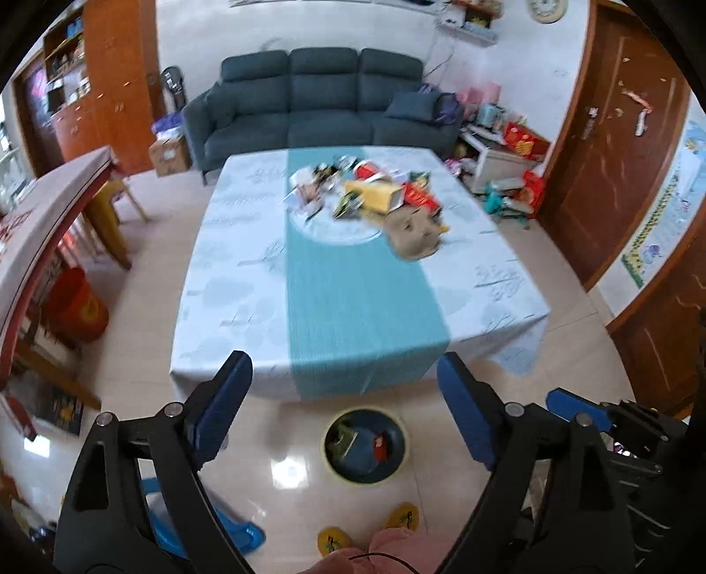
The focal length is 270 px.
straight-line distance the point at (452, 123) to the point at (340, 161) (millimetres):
1546
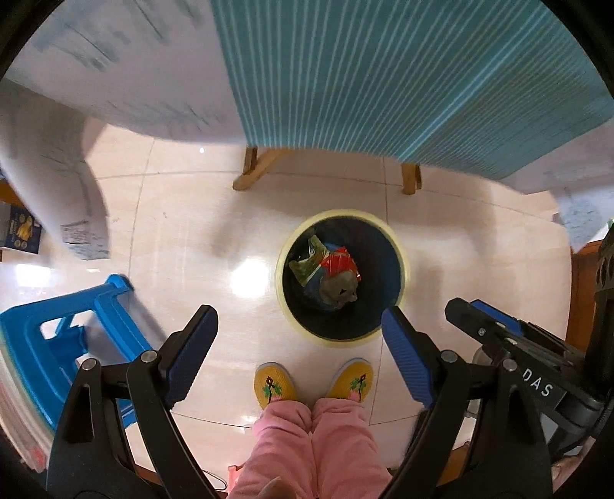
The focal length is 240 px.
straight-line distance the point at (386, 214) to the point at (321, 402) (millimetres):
578
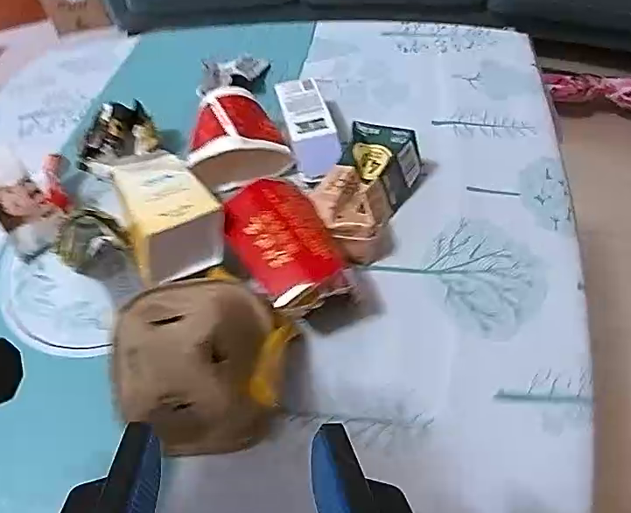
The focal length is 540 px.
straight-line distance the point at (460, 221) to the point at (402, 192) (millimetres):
47
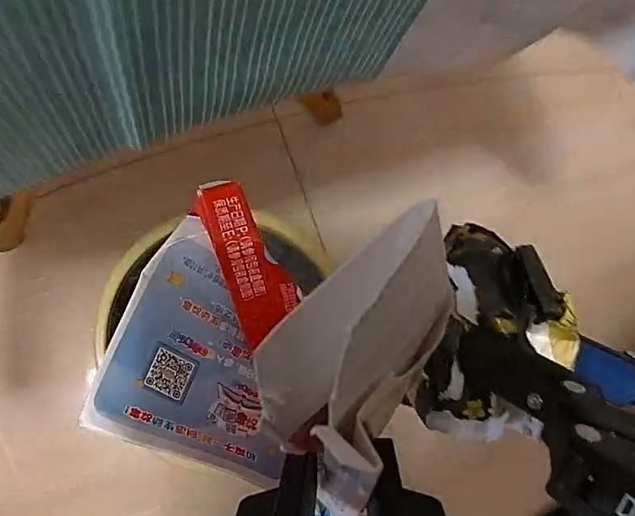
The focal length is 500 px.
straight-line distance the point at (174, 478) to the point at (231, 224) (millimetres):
595
